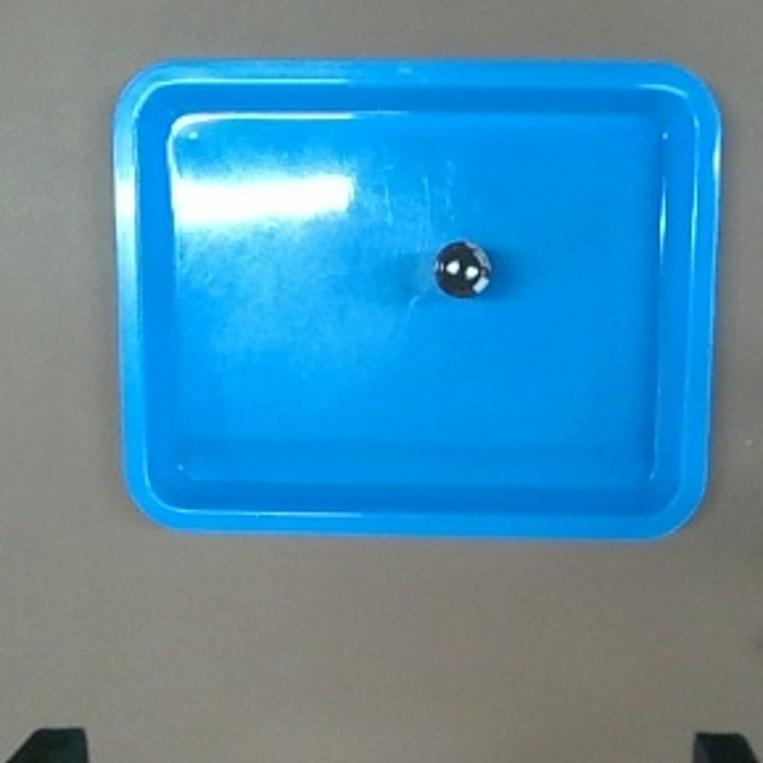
Q1. Compute the depth of the blue tray at column 315, row 389 in camera coordinates.
1: 33 centimeters 2: 202 centimeters 3: 111 centimeters 4: 61 centimeters
A1. 4

Q2. Measured side to side, is the blue tray at column 315, row 389 larger than 20 centimeters?
1: No 2: Yes
A2. 2

